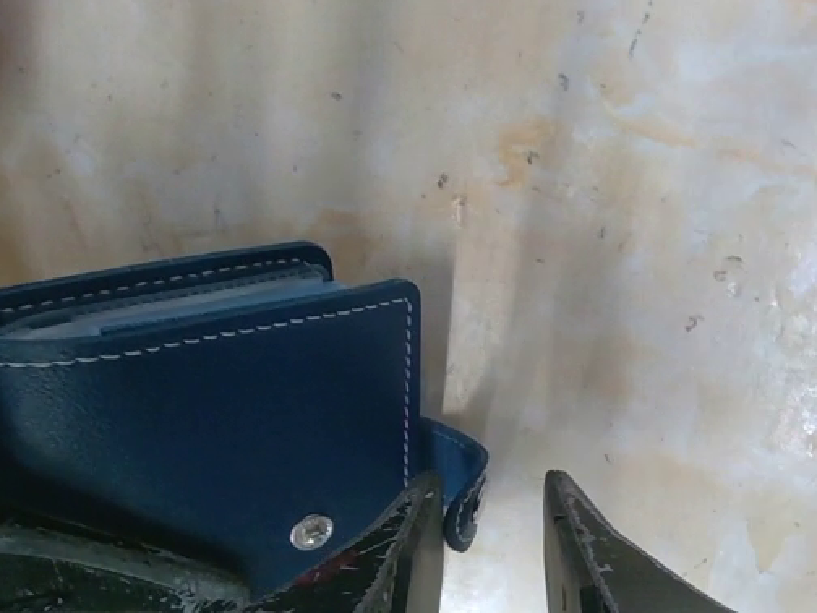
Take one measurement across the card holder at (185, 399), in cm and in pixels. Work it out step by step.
Real size ~ 5.9 cm
Opposite edges: (182, 259), (235, 566)
Size in pixels = sqrt((235 - 182)**2 + (566 - 259)**2) = 312 px
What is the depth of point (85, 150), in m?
0.162
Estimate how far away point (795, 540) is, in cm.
15.8
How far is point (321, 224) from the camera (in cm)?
15.7
